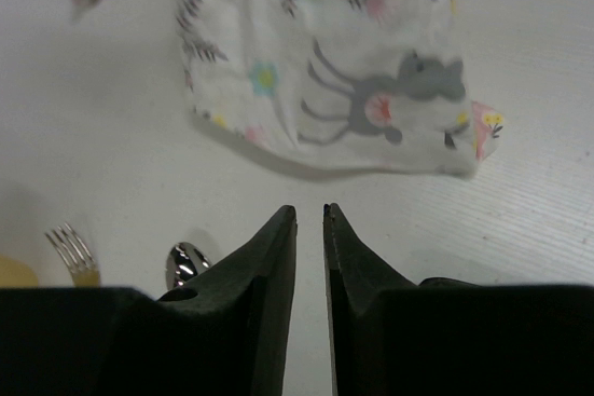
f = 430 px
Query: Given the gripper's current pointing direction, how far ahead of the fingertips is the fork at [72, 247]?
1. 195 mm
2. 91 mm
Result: 2
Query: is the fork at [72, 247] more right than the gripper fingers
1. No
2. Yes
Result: 1
